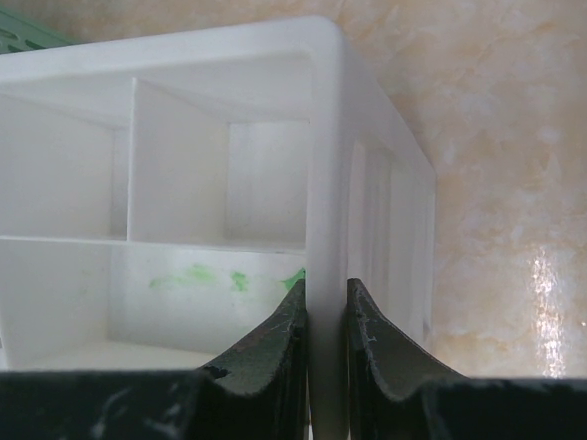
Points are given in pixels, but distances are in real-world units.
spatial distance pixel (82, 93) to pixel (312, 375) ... 13 centimeters.
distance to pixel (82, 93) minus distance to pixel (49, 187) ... -3 centimeters.
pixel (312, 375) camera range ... 12 centimeters.
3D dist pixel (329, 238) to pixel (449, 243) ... 26 centimeters.
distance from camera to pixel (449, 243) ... 34 centimeters.
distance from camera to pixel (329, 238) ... 11 centimeters.
